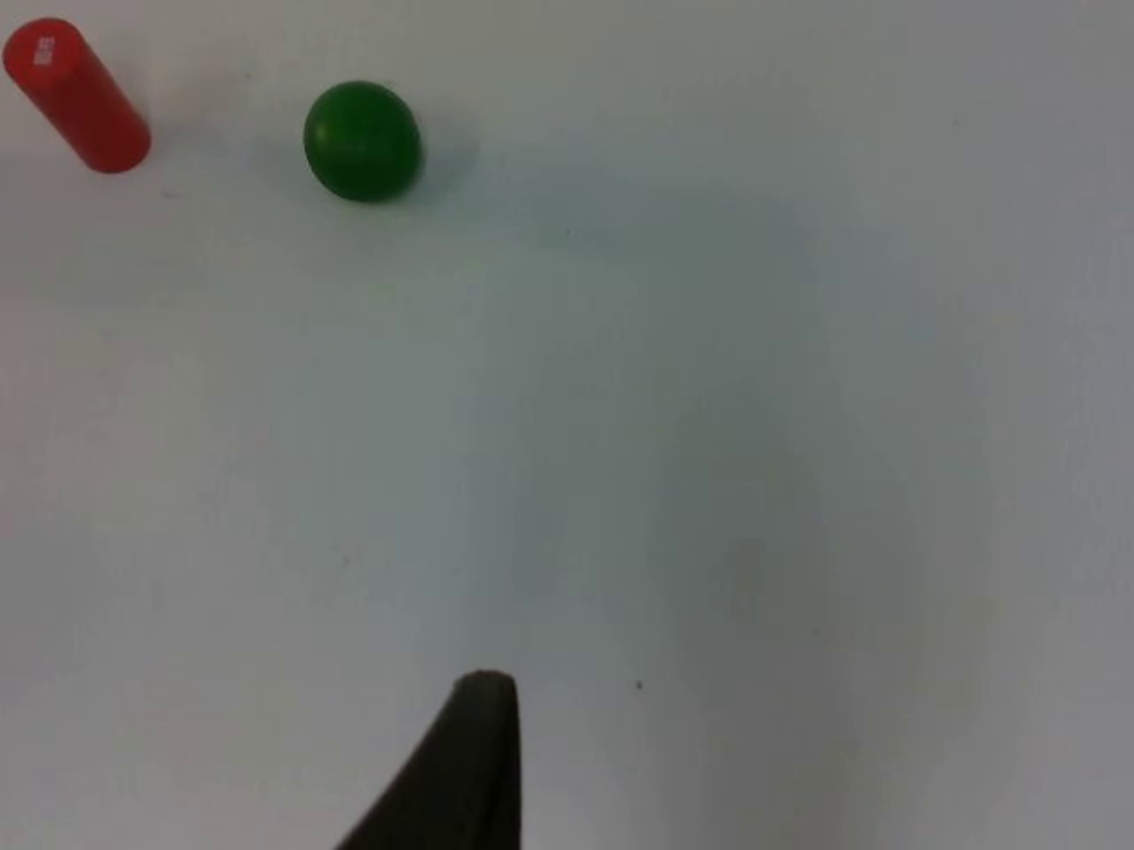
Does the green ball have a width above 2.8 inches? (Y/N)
N

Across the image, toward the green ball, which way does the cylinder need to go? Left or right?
Right

